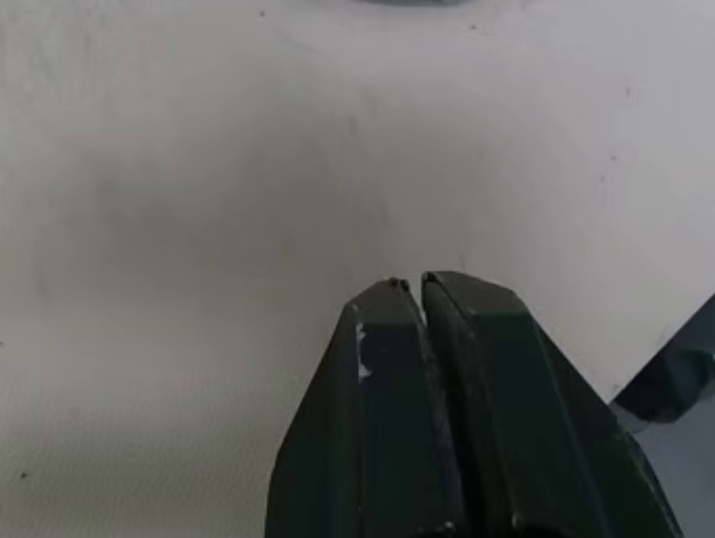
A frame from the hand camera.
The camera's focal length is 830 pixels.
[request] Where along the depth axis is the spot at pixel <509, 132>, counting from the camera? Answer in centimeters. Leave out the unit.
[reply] 14
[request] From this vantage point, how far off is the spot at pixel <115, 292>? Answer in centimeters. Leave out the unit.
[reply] 12
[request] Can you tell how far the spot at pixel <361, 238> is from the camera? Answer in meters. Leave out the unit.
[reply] 0.13
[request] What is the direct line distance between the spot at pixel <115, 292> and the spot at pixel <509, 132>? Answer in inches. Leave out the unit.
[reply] 3
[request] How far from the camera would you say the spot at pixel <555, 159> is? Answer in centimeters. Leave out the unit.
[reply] 14
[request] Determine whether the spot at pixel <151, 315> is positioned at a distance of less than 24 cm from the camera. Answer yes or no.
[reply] yes
